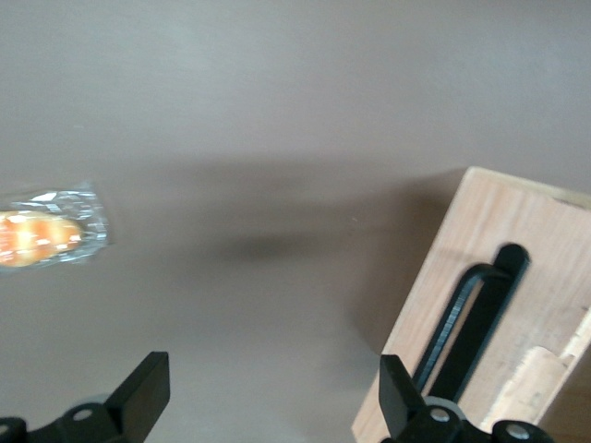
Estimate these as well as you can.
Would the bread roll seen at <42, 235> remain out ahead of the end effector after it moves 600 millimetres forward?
no
